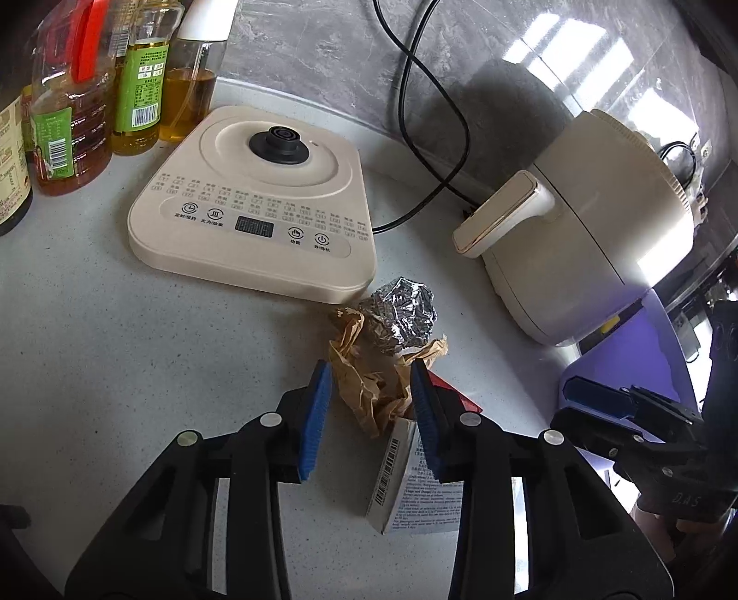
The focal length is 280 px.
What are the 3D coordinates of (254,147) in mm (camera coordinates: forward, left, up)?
(203, 96, 125)

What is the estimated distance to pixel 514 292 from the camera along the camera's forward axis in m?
0.282

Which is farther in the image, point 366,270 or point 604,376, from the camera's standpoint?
point 604,376

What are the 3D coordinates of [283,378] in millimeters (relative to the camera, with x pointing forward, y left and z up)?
(148, 47, -46)

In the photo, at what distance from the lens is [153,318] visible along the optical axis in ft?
0.411

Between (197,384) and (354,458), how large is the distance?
94 millimetres

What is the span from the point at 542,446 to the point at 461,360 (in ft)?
0.544

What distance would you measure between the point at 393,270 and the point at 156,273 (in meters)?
0.186

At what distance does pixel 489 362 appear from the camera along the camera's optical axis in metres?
0.242

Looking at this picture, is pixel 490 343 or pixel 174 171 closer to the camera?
pixel 174 171

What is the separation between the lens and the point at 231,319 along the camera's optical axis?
15.1 cm

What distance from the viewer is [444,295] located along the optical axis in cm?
26.2

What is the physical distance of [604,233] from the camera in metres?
0.194

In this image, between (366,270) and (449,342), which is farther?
(449,342)

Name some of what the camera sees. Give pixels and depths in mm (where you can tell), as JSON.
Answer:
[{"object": "beige induction cooker", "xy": [258, 203], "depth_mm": 174}, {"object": "crumpled brown paper", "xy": [369, 379], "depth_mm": 150}, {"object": "speckled grey worktop", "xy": [116, 351]}, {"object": "foil ball", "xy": [401, 314], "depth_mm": 170}]

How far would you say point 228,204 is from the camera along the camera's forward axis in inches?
6.33

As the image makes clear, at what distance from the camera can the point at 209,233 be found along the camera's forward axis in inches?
5.61

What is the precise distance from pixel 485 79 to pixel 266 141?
0.879 feet
